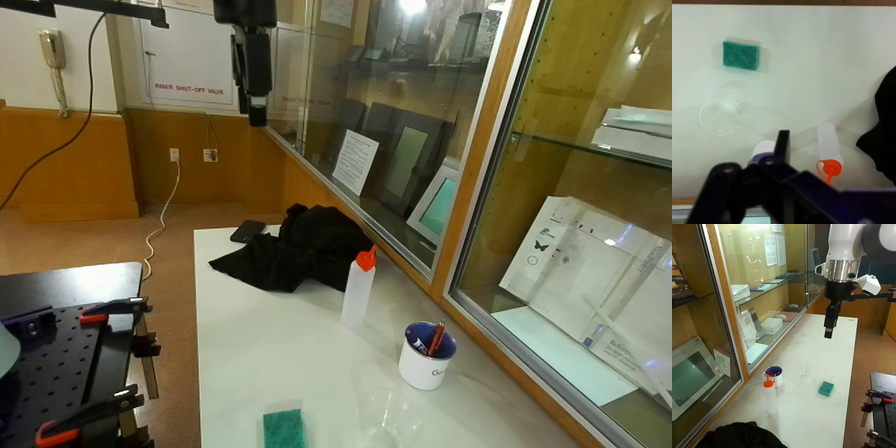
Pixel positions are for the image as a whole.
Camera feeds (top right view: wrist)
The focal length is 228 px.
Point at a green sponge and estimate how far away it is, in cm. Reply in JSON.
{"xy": [740, 56], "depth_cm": 55.9}
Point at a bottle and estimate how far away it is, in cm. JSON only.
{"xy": [828, 141], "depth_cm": 56.7}
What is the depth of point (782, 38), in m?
0.56
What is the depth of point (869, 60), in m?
0.59
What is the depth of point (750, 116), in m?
0.65
